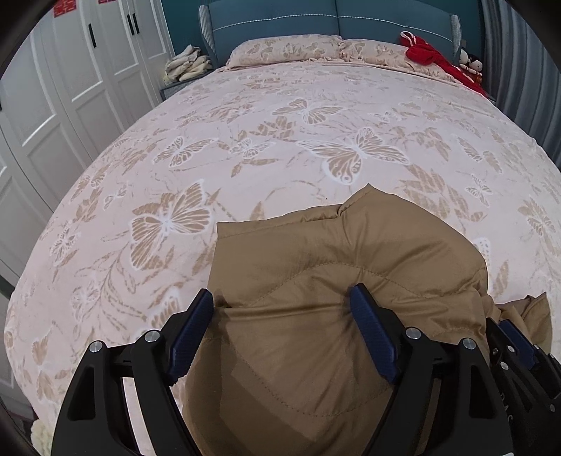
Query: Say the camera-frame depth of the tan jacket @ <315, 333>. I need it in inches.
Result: 4.0in
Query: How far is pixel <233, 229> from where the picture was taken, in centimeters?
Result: 14.0cm
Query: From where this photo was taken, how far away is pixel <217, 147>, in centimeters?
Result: 34.4cm
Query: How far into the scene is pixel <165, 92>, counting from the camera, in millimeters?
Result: 1290mm
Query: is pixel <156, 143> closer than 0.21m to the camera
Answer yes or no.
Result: no
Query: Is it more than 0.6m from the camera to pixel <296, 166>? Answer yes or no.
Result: no
